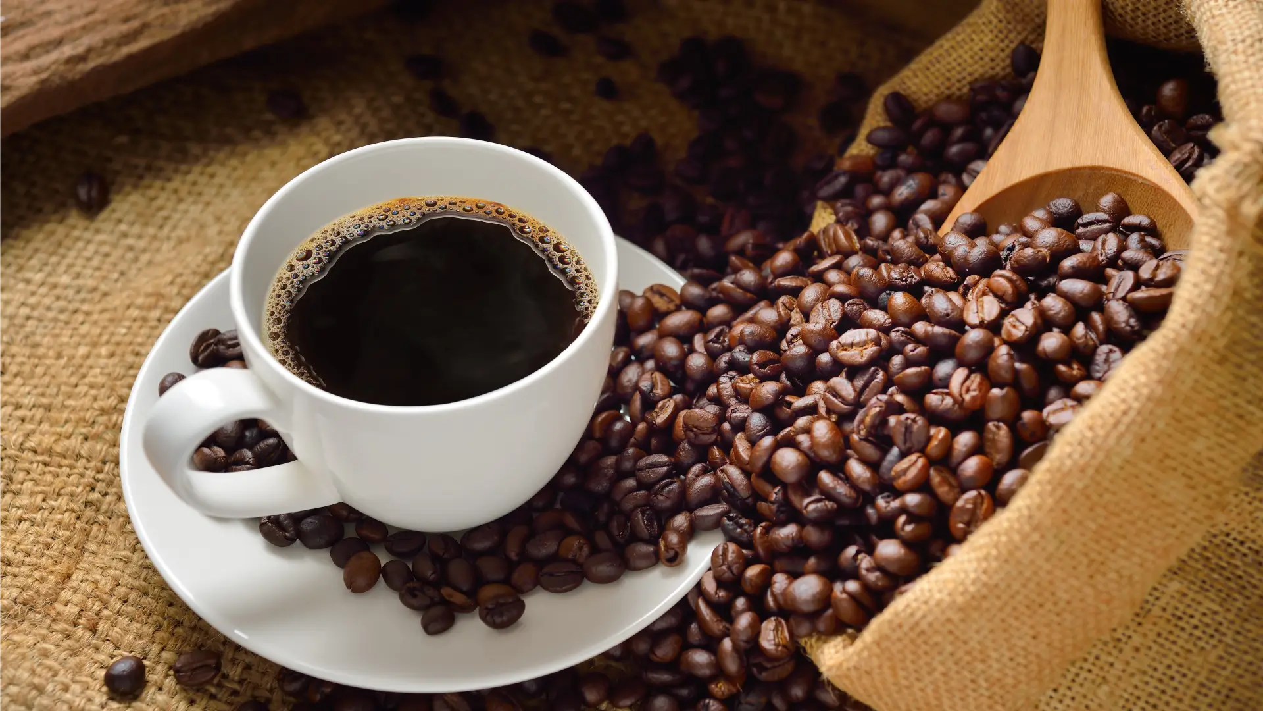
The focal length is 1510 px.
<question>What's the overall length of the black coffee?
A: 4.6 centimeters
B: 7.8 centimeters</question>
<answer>B</answer>
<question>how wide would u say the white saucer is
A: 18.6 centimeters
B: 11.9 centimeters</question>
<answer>B</answer>
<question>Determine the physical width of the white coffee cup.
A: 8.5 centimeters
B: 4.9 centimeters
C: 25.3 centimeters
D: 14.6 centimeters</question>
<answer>A</answer>
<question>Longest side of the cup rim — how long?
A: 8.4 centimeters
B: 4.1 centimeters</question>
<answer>A</answer>
